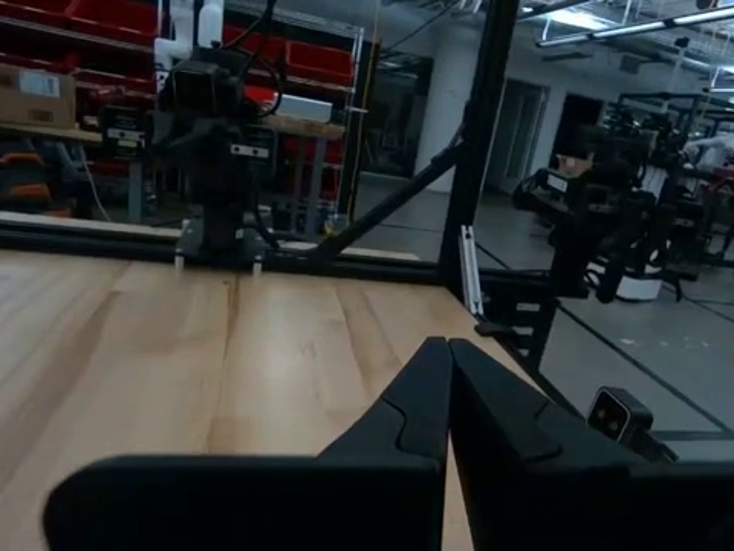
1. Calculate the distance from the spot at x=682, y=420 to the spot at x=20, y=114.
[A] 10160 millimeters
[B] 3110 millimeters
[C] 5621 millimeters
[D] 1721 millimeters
B
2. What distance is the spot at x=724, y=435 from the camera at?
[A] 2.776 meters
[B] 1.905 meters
B
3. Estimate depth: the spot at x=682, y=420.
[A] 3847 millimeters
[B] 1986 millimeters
B
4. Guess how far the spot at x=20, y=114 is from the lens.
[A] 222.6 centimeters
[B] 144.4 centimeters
A
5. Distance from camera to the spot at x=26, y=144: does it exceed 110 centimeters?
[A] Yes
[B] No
A
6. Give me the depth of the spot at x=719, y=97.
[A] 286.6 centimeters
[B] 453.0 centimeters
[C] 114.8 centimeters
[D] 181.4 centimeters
B
